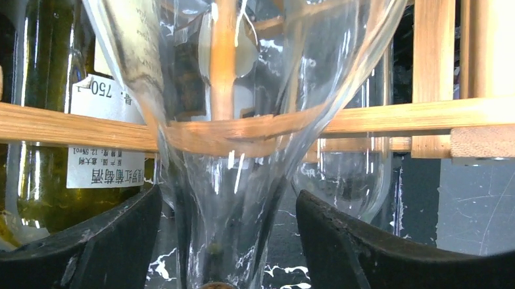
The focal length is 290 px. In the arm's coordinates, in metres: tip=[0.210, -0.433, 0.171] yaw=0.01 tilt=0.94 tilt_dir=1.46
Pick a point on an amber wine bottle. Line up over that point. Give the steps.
Amber wine bottle: pixel (47, 186)
Going straight down, the gripper lands at: (226, 194)
Offset right in the picture ≈ -0.073 m
Offset up in the picture ≈ 0.006 m
Picture right, in the arm's axes = (cos(yaw), sin(yaw)) = (cos(0.01), sin(0.01)) = (1.000, 0.010)
Picture up, in the arm's axes = (-sin(yaw), cos(yaw)) = (-0.010, 1.000)
Move = offset right × picture right + offset up × picture up = -0.073 × (1.000, 0.010) + 0.006 × (-0.010, 1.000) = (-0.073, 0.005) m
Target = tip + move = (0.210, -0.433) + (-0.073, 0.005) = (0.137, -0.428) m
Distance to move = √((-0.073)² + 0.005²) = 0.073 m
Already lined up (within 0.02 m)? 0.073 ≥ 0.02, so no
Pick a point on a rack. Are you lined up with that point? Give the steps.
Rack: pixel (438, 127)
Going straight down, the gripper lands at: (226, 194)
Offset right in the picture ≈ 0.053 m
Offset up in the picture ≈ 0.025 m
Picture right, in the arm's axes = (cos(yaw), sin(yaw)) = (cos(0.01), sin(0.01)) = (1.000, 0.010)
Picture up, in the arm's axes = (-sin(yaw), cos(yaw)) = (-0.010, 1.000)
Move = offset right × picture right + offset up × picture up = 0.053 × (1.000, 0.010) + 0.025 × (-0.010, 1.000) = (0.053, 0.026) m
Target = tip + move = (0.210, -0.433) + (0.053, 0.026) = (0.263, -0.407) m
Distance to move = √(0.053² + 0.026²) = 0.059 m
Lined up (within 0.02 m)? 0.059 ≥ 0.02, so no
